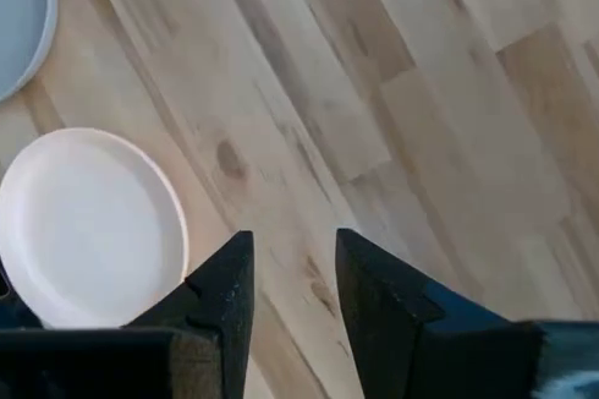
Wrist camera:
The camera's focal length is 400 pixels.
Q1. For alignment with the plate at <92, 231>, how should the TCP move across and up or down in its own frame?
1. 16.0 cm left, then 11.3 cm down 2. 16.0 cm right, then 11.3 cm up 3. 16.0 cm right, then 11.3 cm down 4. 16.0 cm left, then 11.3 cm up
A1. 1

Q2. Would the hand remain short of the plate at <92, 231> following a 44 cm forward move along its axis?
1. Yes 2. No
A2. 2

